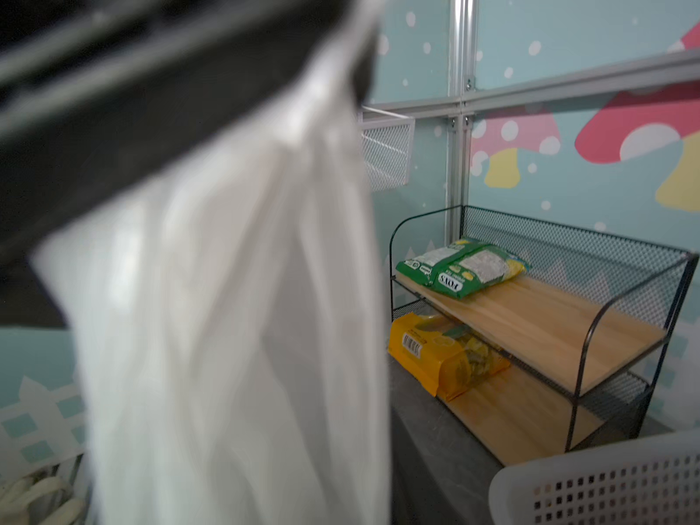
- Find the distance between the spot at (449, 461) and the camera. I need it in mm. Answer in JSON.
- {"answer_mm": 403}
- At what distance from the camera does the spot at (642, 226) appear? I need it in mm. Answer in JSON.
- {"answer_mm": 423}
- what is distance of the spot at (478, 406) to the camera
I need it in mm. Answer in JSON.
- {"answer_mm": 455}
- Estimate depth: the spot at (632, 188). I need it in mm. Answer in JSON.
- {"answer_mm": 421}
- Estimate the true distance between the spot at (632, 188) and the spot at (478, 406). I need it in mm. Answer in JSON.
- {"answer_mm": 358}
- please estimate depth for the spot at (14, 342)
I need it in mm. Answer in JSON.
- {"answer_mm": 370}
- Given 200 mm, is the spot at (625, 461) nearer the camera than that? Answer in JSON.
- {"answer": false}
